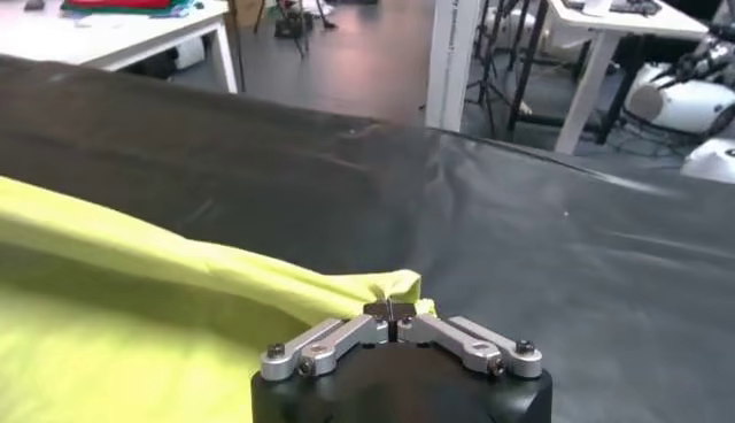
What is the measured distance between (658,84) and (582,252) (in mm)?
2470

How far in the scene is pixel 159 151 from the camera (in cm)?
46.1

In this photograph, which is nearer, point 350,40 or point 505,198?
point 505,198

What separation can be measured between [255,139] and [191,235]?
0.581 feet

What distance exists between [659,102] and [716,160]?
0.848m

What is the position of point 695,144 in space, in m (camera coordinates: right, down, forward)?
(1.900, -0.428, 2.193)

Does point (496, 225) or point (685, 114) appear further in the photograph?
point (685, 114)

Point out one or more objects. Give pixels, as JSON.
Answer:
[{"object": "shirt", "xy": [173, 312]}]

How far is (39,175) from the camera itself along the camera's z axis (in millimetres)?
416

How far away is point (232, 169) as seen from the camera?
17.38 inches

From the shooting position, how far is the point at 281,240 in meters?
0.364

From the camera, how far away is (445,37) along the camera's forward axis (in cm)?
109.1

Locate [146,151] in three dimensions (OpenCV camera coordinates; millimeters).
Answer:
(-276, -81, 462)

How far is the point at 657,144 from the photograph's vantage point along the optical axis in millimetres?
2156

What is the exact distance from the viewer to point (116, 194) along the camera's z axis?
400mm

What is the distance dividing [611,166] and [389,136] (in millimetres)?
291

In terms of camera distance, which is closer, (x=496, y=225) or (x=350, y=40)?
(x=496, y=225)

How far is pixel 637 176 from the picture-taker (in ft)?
1.560
